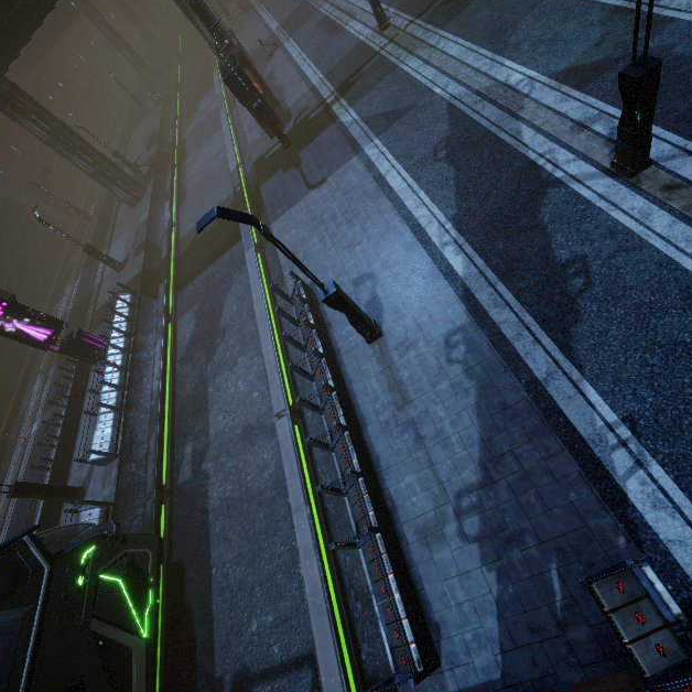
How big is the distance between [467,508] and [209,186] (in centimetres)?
2721

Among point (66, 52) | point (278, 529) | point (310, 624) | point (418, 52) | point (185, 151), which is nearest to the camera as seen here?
point (310, 624)

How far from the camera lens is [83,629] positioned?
867 cm

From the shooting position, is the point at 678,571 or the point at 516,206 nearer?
the point at 678,571

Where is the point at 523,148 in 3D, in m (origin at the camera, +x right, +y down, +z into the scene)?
(5.37, -5.96, 10.68)

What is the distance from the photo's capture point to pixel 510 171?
34.7 feet

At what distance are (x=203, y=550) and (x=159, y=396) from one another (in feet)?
24.0

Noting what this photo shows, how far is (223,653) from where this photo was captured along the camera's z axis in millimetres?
10005

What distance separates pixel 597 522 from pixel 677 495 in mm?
1284

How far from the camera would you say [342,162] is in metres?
15.8

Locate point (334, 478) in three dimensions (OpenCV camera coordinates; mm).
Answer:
(-334, 3826, 10134)

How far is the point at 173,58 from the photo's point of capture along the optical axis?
2301 inches

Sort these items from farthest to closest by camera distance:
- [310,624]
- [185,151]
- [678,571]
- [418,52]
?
1. [185,151]
2. [418,52]
3. [310,624]
4. [678,571]

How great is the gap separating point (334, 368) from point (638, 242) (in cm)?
790

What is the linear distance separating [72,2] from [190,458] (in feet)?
204

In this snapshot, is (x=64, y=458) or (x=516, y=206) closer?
(x=516, y=206)

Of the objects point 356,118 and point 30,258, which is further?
point 30,258

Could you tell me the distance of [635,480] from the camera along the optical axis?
620 centimetres

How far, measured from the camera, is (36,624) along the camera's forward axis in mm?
8040

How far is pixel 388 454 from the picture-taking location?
879 cm

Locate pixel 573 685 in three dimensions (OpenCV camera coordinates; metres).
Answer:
(3.48, 5.20, 5.39)

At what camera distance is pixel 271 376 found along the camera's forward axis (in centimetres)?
1278

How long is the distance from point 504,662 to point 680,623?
2747 mm
